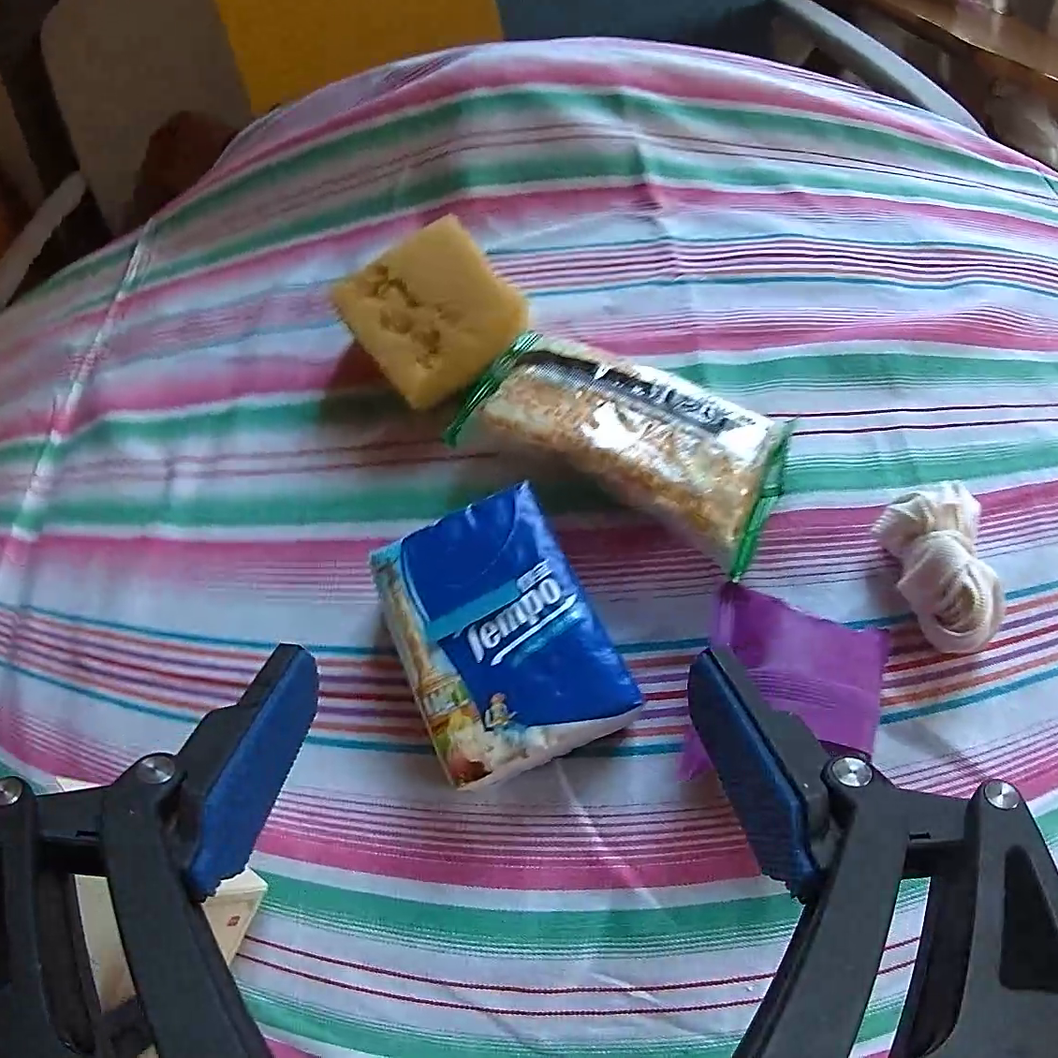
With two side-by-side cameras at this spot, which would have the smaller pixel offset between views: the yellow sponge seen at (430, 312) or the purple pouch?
the yellow sponge
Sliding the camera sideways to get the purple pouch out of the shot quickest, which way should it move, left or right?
left
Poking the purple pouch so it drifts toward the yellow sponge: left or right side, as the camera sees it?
right
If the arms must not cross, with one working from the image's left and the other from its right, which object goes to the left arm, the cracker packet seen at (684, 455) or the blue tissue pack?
the blue tissue pack
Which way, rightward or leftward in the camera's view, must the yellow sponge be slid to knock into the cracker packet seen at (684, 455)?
rightward
